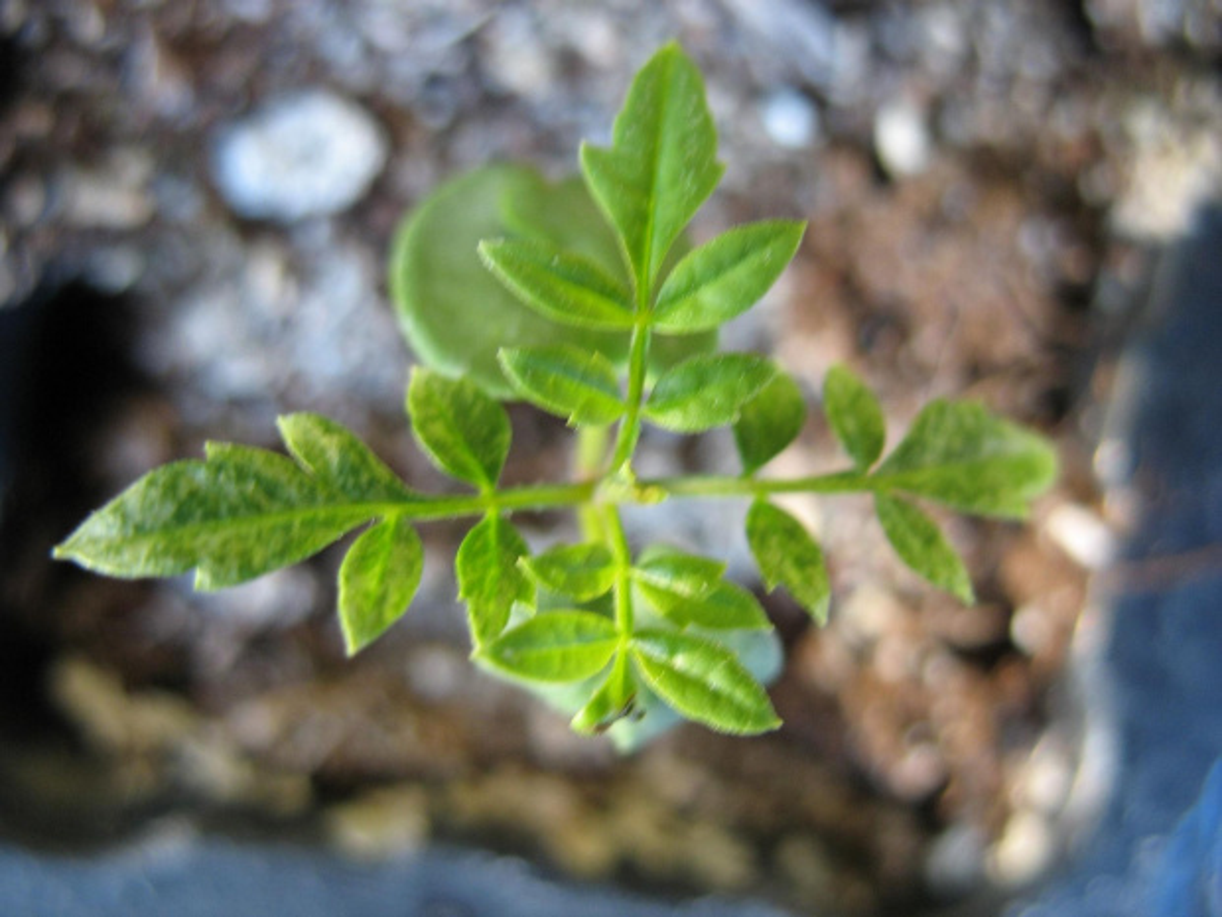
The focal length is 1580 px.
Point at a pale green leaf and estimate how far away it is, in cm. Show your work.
Location: (475, 300)
Edge pixels: (393, 253), (716, 340)
Span in pixels = √((716 - 393)² + (340 - 253)²) = 335 px
Physical span ≈ 2.1 cm
Distance from the camera = focal length × physical span / span in pixels = 1580 × 2.1 / 335 = 9.9 cm
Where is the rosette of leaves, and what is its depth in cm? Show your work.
Location: (608, 377)
Edge pixels: (56, 551), (1041, 440)
Span in pixels = √((1041 - 56)² + (551 - 440)²) = 991 px
Physical span ≈ 5.0 cm
Distance from the camera = focal length × physical span / span in pixels = 1580 × 5.0 / 991 = 8.0 cm
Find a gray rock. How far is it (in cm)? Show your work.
Location: (298, 158)
Edge pixels: (213, 178), (385, 137)
Span in pixels = √((385 - 213)² + (178 - 137)²) = 177 px
Physical span ≈ 1.3 cm
Distance from the camera = focal length × physical span / span in pixels = 1580 × 1.3 / 177 = 11.6 cm
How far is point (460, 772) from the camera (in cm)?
12.4
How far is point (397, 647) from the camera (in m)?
0.12
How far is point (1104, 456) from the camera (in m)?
0.12
